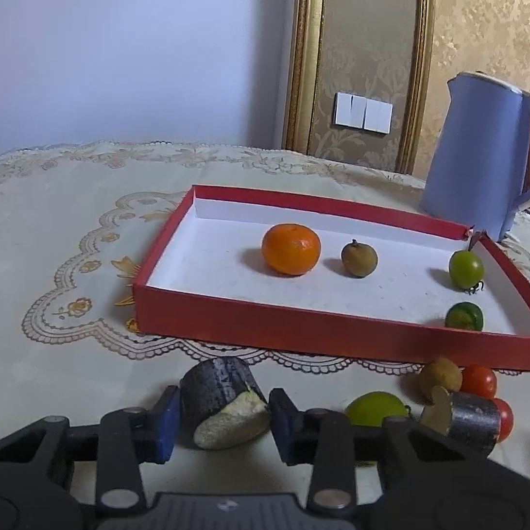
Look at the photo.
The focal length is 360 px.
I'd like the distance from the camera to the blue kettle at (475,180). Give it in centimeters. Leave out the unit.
38.1

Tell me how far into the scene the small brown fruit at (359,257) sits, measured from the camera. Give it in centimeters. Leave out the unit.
26.8

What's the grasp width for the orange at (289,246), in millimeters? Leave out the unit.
44

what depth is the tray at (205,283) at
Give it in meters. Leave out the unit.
0.261

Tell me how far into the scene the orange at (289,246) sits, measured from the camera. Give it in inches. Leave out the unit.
10.2

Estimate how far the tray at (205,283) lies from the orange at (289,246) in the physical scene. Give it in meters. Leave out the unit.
0.066

